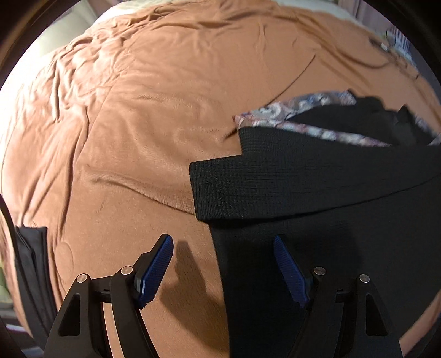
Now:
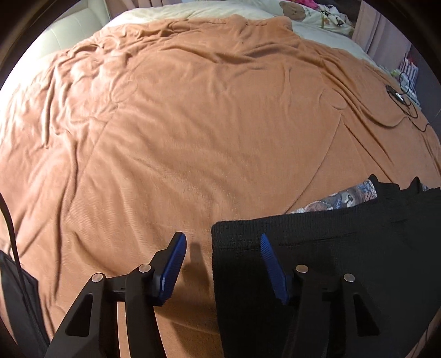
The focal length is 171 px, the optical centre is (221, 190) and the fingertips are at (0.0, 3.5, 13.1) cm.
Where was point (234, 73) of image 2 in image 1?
[215, 34]
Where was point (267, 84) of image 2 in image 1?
[244, 37]
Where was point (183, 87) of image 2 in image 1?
[173, 50]
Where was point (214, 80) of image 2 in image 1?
[198, 41]
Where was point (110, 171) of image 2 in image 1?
[117, 112]
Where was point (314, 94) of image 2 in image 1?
[288, 41]
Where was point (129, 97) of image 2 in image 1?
[129, 66]
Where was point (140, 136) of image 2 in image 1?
[141, 84]
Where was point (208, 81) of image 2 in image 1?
[194, 42]
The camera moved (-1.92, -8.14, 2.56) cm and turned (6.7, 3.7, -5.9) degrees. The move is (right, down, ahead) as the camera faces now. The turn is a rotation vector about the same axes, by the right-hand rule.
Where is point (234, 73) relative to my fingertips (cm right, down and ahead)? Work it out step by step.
In image 1: (215, 34)
Lens distortion: too large to triangulate
Depth: about 23.7 cm
Right of the camera: about 2.2 cm
Down from the camera: about -19.5 cm
From the fingertips = (right, down, depth) - fingertips = (2.2, -19.5, 23.7) - (0.0, 3.5, 13.1) = (2.2, -23.0, 10.6) cm
Would closing now pinch that exact spot? no
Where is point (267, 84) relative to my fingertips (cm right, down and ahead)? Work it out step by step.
In image 1: (244, 37)
Lens distortion: too large to triangulate
Depth: about 22.8 cm
Right of the camera: about 7.3 cm
Down from the camera: about -16.8 cm
From the fingertips = (right, down, depth) - fingertips = (7.3, -16.8, 22.8) - (0.0, 3.5, 13.1) = (7.3, -20.3, 9.7) cm
Would closing now pinch that exact spot? no
